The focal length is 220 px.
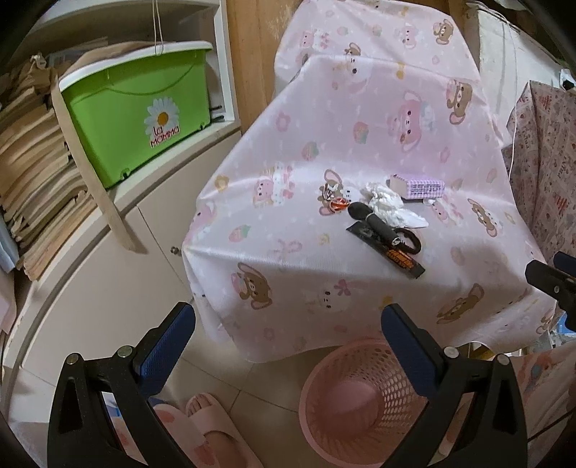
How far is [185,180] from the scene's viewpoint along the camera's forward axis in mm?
486

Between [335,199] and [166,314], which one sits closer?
[335,199]

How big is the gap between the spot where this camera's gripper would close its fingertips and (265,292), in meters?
0.147

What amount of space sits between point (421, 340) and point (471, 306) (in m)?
0.225

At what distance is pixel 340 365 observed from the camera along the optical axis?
0.377 metres

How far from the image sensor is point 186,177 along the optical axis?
488 millimetres

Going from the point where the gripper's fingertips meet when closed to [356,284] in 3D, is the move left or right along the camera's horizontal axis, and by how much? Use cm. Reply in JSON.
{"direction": "right", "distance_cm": 7.0}

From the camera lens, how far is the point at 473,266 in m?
0.193

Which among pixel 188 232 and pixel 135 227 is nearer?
pixel 188 232

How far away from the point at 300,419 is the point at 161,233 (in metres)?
0.468

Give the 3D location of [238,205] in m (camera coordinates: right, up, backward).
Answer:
(-0.066, 0.049, -0.298)

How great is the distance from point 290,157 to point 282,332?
26.9 centimetres

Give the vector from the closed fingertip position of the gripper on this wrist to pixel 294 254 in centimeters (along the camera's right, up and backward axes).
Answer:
(0.8, 2.0, -9.9)

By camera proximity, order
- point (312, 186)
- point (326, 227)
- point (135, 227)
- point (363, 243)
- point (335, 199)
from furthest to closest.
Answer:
point (135, 227), point (312, 186), point (335, 199), point (326, 227), point (363, 243)

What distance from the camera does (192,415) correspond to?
368 millimetres

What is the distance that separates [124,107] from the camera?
0.291 meters

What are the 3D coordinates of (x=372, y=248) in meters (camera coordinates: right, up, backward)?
(0.092, -0.009, -0.227)

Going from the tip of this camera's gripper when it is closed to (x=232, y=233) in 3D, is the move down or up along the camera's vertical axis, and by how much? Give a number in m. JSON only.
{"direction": "up", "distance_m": 0.043}

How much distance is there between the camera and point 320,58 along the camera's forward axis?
22.0 cm

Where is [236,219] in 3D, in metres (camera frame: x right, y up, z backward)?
(-0.064, 0.027, -0.276)

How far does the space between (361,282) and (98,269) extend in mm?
435

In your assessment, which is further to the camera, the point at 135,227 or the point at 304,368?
the point at 304,368

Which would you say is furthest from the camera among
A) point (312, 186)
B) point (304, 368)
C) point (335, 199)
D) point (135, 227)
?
point (304, 368)

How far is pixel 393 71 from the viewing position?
211mm

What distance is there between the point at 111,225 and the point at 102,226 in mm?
18

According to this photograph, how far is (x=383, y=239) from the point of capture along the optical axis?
221 mm

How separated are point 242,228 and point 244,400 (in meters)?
0.463
